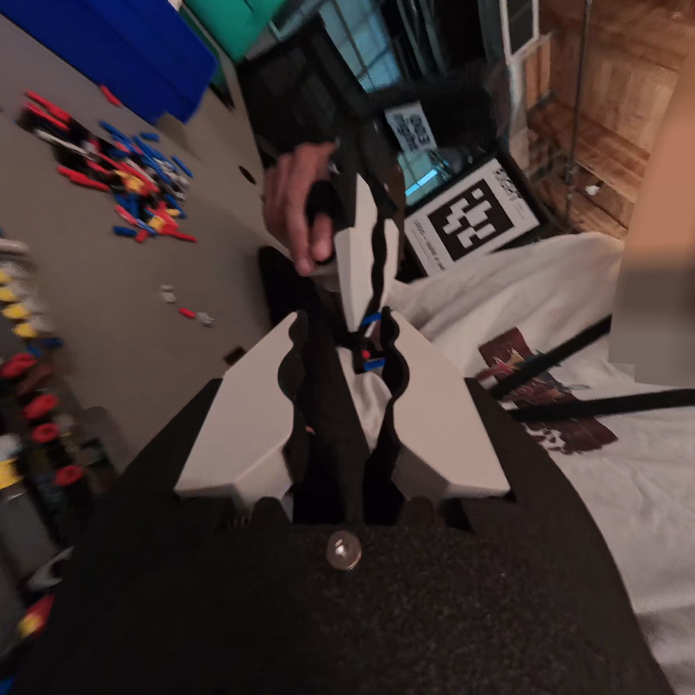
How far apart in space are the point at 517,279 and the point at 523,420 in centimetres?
18.3

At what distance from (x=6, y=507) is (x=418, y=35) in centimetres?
662.9

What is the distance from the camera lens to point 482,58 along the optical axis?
3.864m

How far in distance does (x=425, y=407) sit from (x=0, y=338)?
0.148 metres

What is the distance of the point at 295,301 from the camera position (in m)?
0.350

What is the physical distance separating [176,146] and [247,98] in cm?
99.5

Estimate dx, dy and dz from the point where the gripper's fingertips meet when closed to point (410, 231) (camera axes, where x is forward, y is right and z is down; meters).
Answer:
(0.630, 0.170, -0.298)

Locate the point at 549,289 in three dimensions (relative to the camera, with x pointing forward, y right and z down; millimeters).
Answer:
(342, 237, -68)

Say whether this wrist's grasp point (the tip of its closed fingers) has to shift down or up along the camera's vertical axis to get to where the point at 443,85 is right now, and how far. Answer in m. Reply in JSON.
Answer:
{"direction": "up", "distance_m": 0.148}

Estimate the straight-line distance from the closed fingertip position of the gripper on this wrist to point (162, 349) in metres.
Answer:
0.127

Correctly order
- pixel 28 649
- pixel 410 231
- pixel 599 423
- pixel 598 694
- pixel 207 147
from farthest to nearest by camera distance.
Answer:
pixel 410 231 > pixel 207 147 > pixel 599 423 > pixel 28 649 > pixel 598 694

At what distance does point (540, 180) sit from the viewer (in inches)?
168.68

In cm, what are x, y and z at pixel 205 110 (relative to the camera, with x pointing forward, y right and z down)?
(49.7, -24.2, -40.3)

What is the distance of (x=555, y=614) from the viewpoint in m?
0.043

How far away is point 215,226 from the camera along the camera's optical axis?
32.5cm

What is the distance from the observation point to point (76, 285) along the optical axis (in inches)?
6.53

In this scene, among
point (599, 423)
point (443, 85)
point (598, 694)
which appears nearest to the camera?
point (598, 694)

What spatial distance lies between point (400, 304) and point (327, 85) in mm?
1086

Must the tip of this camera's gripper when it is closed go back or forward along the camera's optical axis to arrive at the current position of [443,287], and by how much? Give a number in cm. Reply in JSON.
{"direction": "forward", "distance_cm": 27.6}

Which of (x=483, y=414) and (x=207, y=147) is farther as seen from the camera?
(x=207, y=147)

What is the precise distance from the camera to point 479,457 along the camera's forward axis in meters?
0.070

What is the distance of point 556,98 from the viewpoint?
367.7 cm

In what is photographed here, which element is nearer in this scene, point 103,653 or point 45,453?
point 103,653

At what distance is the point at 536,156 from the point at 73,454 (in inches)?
225.12

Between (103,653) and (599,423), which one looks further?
(599,423)

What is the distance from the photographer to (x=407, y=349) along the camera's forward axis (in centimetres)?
10.8

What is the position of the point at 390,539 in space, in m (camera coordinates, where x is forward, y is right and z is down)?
(0.051, 0.008, 0.034)
